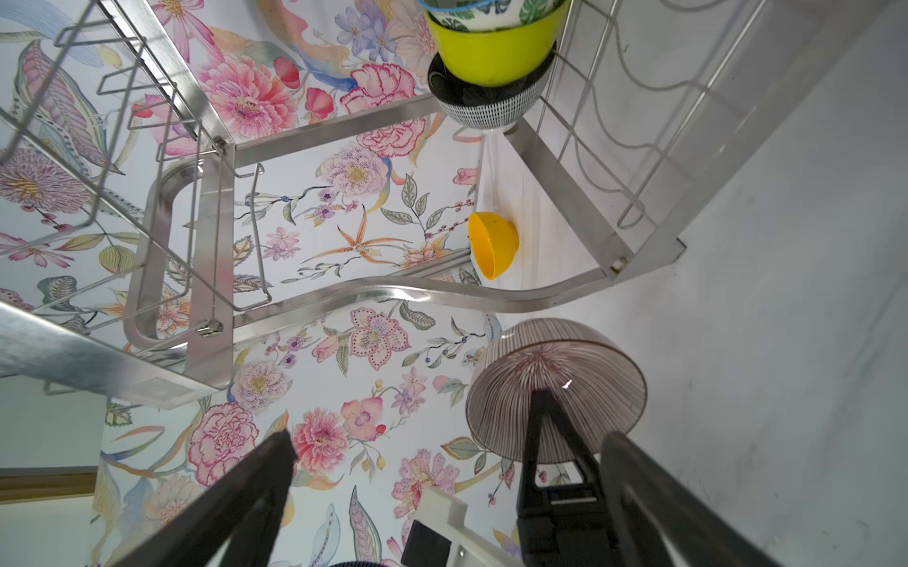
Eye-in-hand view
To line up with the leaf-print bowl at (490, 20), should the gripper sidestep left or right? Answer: right
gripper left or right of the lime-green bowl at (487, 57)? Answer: left
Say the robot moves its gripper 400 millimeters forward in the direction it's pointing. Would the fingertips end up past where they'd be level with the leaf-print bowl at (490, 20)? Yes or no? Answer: yes
